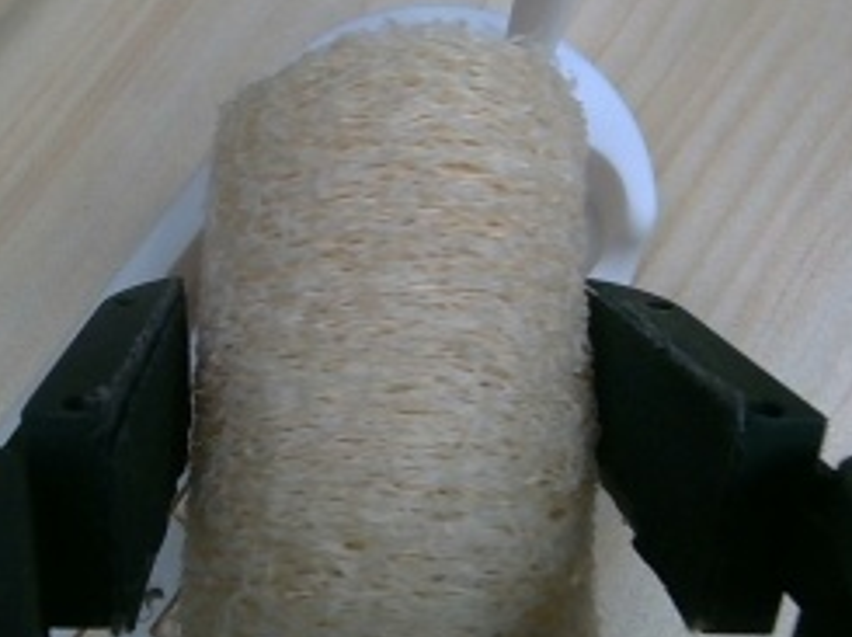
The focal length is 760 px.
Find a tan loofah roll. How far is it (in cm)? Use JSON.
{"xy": [398, 377], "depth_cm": 6.4}
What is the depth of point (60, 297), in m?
0.133
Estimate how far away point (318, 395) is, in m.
0.065
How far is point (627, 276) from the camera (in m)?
0.119
